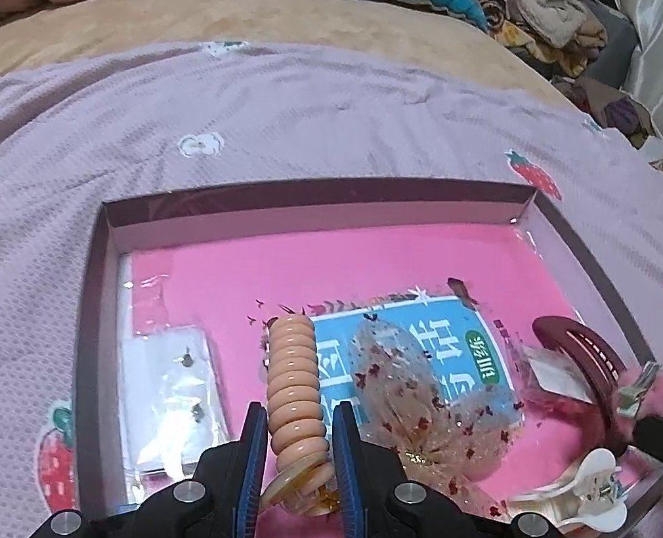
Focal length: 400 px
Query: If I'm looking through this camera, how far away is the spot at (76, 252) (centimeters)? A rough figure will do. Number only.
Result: 20
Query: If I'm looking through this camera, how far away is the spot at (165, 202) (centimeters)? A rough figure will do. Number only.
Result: 20
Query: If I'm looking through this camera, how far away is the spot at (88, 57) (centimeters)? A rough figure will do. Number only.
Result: 42
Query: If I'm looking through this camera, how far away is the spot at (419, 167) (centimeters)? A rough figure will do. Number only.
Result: 32
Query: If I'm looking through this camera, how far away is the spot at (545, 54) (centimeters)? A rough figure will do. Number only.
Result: 136
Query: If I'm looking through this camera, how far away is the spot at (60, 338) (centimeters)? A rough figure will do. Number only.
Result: 16
